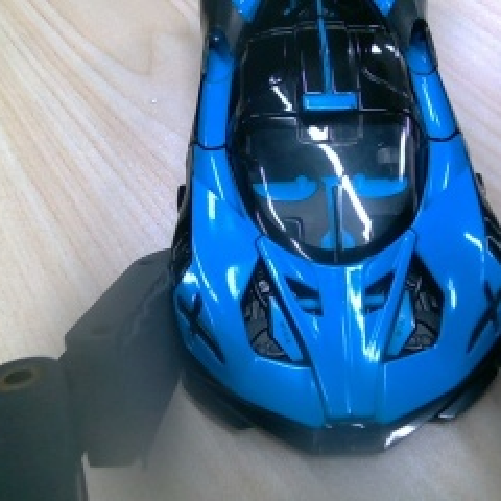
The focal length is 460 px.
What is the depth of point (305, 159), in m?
0.079
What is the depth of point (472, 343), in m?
0.075
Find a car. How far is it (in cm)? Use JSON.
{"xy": [339, 266], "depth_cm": 7.5}
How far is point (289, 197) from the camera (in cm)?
7.8
